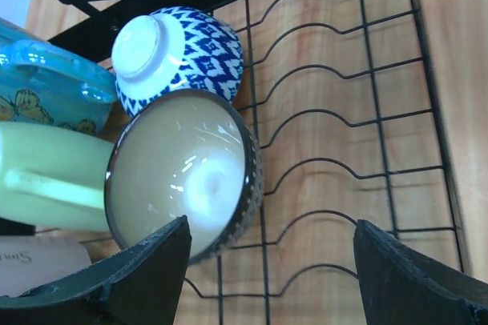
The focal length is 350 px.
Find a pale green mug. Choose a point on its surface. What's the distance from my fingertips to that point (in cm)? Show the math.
Where the fingertips would meet: pixel (272, 225), depth ≈ 14.9 cm
Pale green mug: pixel (32, 166), depth ≈ 22.8 cm
Forward = object depth - fingertip depth = 22.8 - 14.9 = 7.9 cm
Right of the fingertips ≈ -16.0 cm
Down from the fingertips ≈ -3.0 cm
Straight-line distance = √(forward² + right² + down²) = √(7.9² + (-16.0)² + (-3.0)²) = 18.1 cm
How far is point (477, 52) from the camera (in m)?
0.224
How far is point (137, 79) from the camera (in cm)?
25.0
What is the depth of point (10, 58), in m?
0.253
